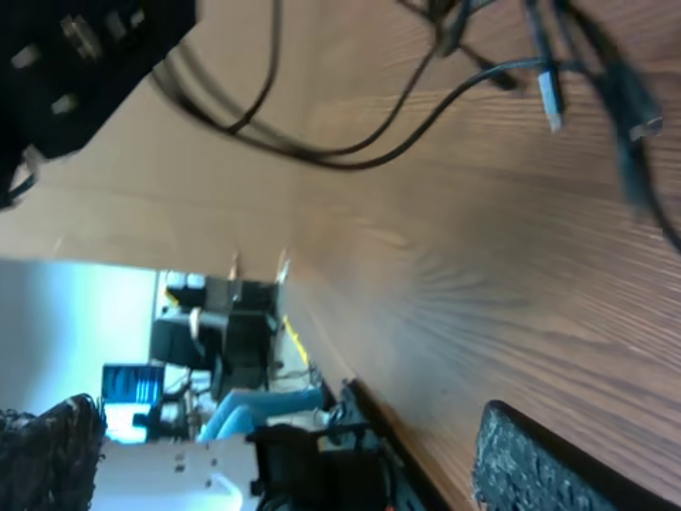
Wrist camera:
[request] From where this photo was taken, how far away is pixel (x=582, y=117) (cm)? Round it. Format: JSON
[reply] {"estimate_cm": 33}
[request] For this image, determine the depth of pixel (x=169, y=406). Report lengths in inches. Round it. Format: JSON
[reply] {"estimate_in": 104}
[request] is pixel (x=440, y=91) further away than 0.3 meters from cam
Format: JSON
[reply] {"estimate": true}
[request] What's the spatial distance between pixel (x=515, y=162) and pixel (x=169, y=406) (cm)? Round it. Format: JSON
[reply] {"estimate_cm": 273}
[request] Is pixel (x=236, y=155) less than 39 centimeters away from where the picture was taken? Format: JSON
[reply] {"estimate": false}
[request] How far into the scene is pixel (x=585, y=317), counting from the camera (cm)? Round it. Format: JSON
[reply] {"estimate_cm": 31}
